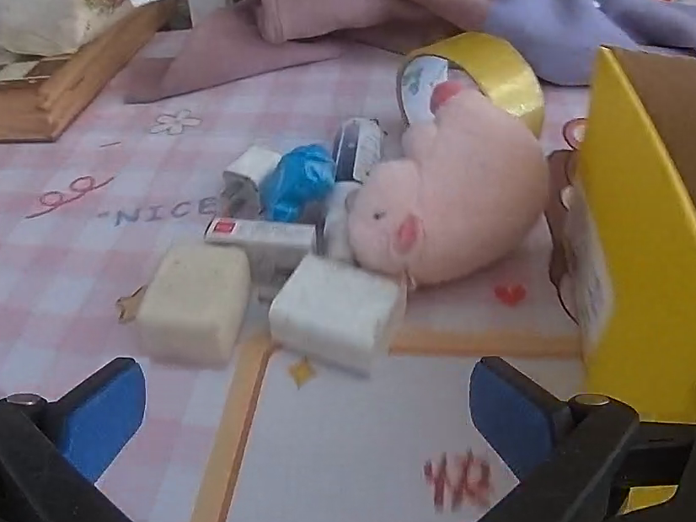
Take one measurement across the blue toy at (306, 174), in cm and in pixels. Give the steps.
Real span ~ 4.8 cm
Edge pixels: (264, 212), (330, 154)
Span in the image = sqrt((330 - 264)**2 + (212 - 154)**2) = 88 px
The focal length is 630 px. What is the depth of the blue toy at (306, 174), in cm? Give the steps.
Depth = focal length * real span / span in the image = 630 * 4.8 / 88 = 34.4 cm
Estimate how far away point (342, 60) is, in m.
0.532
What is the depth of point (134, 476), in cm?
24.5
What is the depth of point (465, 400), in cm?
26.3
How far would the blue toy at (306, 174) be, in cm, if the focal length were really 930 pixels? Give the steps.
Depth = focal length * real span / span in the image = 930 * 4.8 / 88 = 50.7 cm
